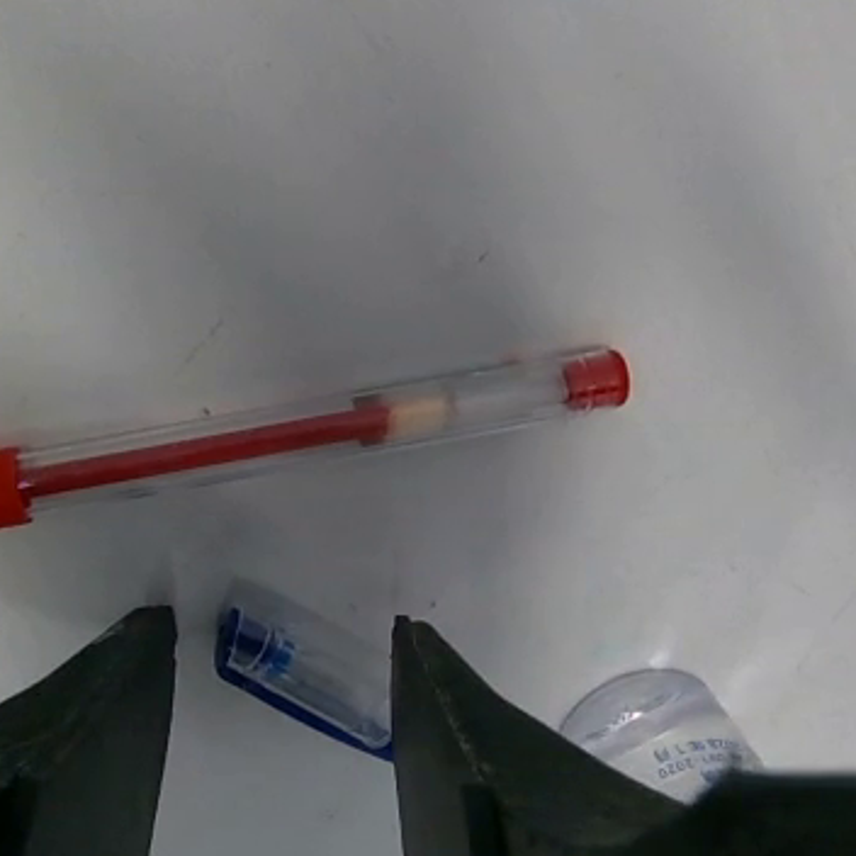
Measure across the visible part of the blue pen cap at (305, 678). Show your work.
Real span ~ 1.7 cm
Edges: (287, 714), (333, 626)
Span in pixels = sqrt((333 - 287)**2 + (714 - 626)**2) = 99 px
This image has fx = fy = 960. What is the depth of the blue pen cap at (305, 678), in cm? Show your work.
Distance = focal length * real span / span in pixels = 960 * 1.7 / 99 = 16.5 cm
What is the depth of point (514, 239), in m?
0.125
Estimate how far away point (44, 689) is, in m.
0.106
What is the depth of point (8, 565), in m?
0.140
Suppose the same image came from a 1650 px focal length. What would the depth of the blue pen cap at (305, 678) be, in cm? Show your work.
Distance = focal length * real span / span in pixels = 1650 * 1.7 / 99 = 28.3 cm
